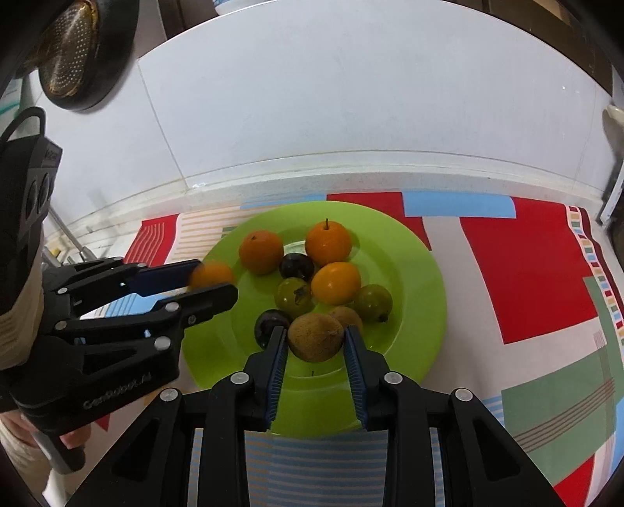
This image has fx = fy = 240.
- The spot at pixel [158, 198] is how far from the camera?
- About 28.7 cm.
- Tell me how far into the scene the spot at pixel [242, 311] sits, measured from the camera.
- Somewhere near 19.4 cm.
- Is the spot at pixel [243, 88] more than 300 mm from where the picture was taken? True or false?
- false
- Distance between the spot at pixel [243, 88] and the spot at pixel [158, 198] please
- Around 20.5 cm.
